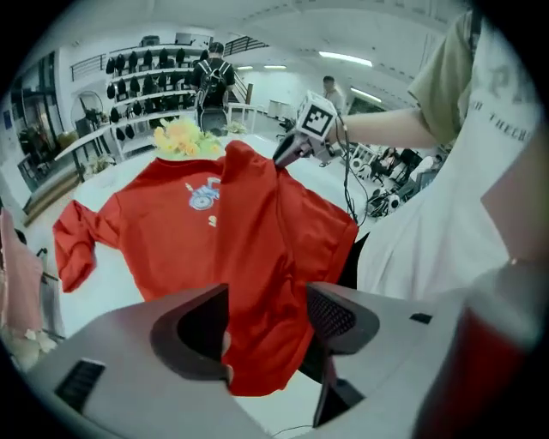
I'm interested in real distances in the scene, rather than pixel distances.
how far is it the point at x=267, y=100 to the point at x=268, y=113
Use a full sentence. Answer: The actual distance between the point at x=267, y=100 and the point at x=268, y=113 is close to 57.1 cm.
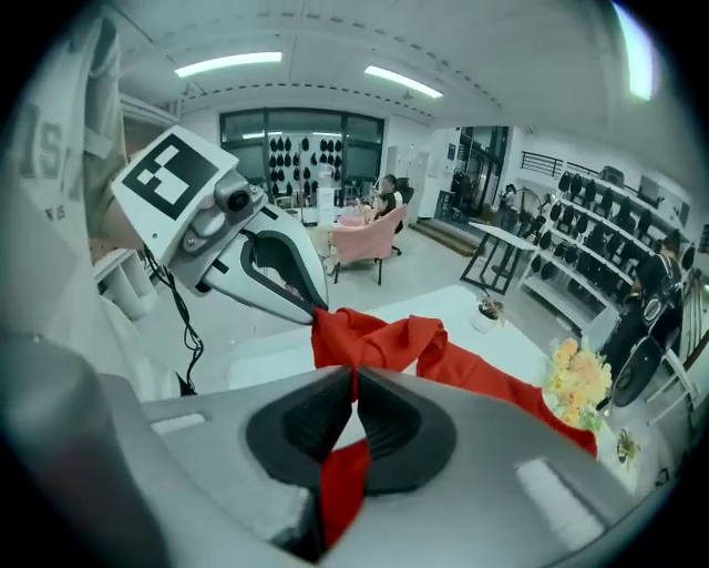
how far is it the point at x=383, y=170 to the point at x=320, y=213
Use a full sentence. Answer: The actual distance between the point at x=383, y=170 and the point at x=320, y=213 is close to 191.3 cm.
